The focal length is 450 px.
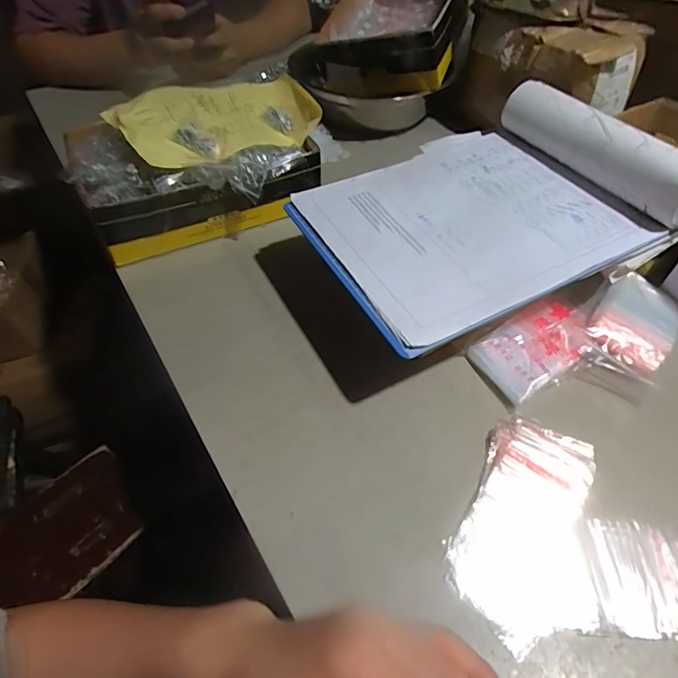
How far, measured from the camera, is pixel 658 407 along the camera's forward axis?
1.256 ft

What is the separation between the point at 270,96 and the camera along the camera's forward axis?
1.914 feet

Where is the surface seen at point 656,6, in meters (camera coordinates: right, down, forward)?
(0.392, -0.410, 0.560)

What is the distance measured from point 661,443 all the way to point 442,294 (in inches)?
8.58

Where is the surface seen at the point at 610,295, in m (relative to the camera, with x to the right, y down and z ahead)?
(0.268, -0.042, 0.447)

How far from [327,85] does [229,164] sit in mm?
301

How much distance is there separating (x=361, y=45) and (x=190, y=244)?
371mm

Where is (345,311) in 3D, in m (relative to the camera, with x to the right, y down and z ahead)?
(0.007, -0.027, 0.461)

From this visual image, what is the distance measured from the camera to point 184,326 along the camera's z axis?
45.3cm

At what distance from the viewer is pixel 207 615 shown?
0.272 metres

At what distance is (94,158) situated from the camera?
1.661 ft

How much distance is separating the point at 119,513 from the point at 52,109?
2.622 feet

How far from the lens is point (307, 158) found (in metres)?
0.520

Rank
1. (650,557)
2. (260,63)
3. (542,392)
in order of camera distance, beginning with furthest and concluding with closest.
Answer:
1. (260,63)
2. (542,392)
3. (650,557)

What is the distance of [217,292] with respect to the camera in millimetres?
484

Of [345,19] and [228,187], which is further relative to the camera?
[345,19]

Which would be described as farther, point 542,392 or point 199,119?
point 199,119

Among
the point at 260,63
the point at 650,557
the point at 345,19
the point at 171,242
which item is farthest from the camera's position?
the point at 260,63

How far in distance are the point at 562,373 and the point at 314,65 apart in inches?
22.46

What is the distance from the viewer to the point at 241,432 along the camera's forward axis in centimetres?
37.1

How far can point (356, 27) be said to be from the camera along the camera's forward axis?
2.424ft

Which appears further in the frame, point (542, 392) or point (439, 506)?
point (542, 392)

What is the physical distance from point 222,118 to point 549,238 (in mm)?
376
